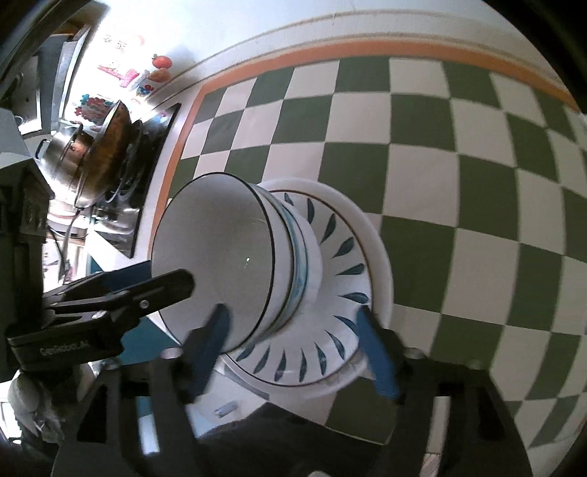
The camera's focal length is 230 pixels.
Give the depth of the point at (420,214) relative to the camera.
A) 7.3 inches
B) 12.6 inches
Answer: A
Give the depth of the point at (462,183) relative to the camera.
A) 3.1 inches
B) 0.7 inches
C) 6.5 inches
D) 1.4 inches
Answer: C
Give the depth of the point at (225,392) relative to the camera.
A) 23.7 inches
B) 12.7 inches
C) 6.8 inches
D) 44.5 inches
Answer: D
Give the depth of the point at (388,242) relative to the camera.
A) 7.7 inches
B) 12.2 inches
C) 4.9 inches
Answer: A
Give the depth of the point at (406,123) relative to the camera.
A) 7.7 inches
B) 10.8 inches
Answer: A
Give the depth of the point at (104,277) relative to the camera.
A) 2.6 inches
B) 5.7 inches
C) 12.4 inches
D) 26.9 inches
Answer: B
